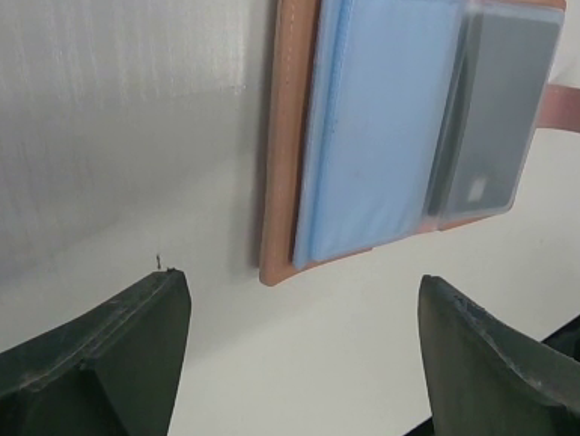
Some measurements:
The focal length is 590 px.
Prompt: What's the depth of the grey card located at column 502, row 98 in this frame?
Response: Its depth is about 24.4 centimeters.

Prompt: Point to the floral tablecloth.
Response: I'd need a view that shows the floral tablecloth, and this one doesn't.

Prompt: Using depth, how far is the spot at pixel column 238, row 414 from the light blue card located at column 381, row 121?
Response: About 12.6 centimeters apart.

